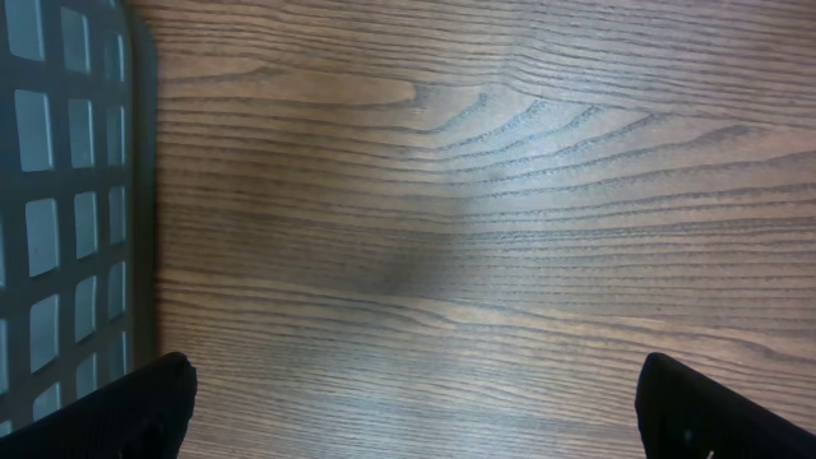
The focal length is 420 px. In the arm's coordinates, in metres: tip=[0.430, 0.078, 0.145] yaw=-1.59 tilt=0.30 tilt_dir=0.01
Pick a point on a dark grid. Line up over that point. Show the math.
Dark grid: at (43, 77)
Going straight down, the gripper lands at: (411, 246)
Gap right in the picture ≈ -0.124 m
Gap up in the picture ≈ 0.078 m
Picture right, in the arm's axes = (cos(yaw), sin(yaw)) = (cos(-1.59), sin(-1.59)) = (-0.019, -1.000)
Picture up, in the arm's axes = (-sin(yaw), cos(yaw)) = (1.000, -0.019)
Move = gap right * picture right + gap up * picture up = -0.124 * (-0.019, -1.000) + 0.078 * (1.000, -0.019) = (0.080, 0.123) m
Target = tip + move = (0.430, 0.078) + (0.080, 0.123) = (0.510, 0.201) m
Distance to move = sqrt(0.080^2 + 0.123^2) = 0.147 m
Lined up before moving (within 0.02 m)? 0.147 >= 0.02, so no
